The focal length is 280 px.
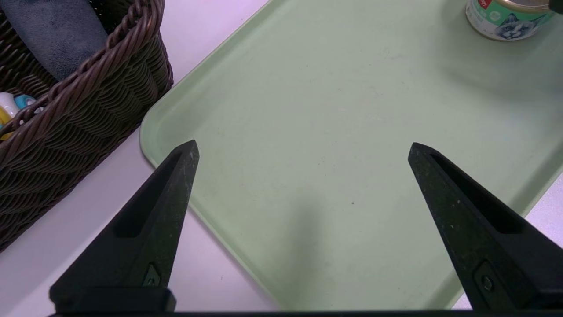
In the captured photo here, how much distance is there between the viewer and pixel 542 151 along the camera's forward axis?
0.206 meters

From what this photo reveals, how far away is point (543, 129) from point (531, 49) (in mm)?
72

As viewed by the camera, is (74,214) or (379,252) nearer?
(379,252)

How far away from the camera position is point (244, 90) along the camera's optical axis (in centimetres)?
25.8

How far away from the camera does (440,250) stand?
19.6 cm

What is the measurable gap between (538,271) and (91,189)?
0.973 feet

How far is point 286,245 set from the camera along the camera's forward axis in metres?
0.212

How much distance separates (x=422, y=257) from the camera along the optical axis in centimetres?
19.7

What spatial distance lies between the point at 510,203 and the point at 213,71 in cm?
26.4

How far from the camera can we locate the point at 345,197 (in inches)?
8.54

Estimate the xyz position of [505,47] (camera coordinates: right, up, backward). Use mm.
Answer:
(188, 94, -235)

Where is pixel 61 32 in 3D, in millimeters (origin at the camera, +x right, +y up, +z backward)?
(-169, 98, -215)

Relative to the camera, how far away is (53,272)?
23.4 cm

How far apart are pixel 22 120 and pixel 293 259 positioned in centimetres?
19.1

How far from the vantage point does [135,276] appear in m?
0.066

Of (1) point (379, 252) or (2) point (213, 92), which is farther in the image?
(2) point (213, 92)

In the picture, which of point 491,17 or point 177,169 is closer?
point 177,169

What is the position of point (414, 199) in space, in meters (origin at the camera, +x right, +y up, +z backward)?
(0.099, -0.029, -0.209)

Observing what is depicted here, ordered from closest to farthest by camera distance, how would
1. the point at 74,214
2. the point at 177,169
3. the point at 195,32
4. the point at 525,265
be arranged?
the point at 525,265 < the point at 177,169 < the point at 74,214 < the point at 195,32

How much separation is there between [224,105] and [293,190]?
10.0 centimetres

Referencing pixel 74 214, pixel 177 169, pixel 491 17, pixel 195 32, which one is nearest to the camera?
pixel 177 169

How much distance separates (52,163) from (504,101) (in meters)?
0.349

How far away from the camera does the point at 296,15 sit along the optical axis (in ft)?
0.906
